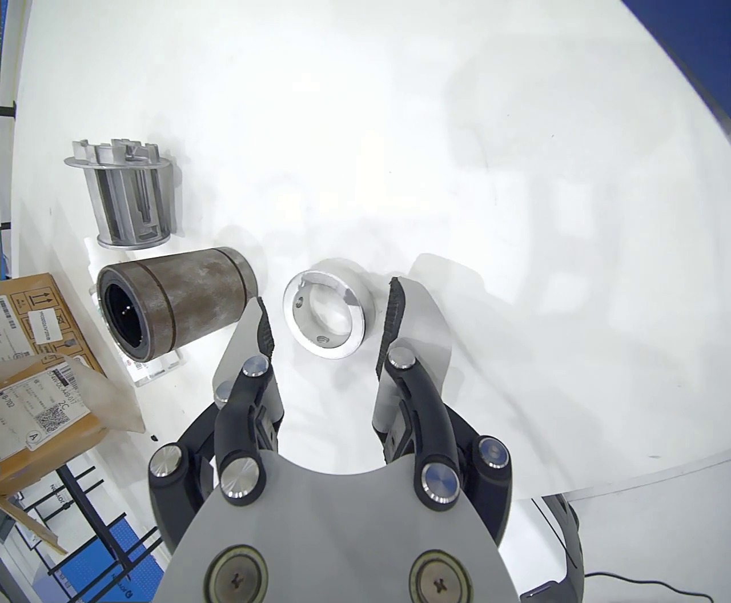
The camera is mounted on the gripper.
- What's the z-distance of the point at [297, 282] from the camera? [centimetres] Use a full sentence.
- From the lens, the point at [297, 282] is about 14.1 cm away.
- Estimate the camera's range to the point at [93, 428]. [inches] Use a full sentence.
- From where the picture was taken, the point at [93, 428] is about 13.2 in away.
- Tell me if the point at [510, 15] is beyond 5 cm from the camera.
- Yes
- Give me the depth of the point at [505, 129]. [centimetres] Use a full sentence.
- The point at [505, 129] has a depth from the camera of 9.6 cm.
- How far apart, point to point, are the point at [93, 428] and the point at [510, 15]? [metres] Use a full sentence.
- The point at [510, 15] lies at a distance from the point at [93, 428] of about 0.535 m.
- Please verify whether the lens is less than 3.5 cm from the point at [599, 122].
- No
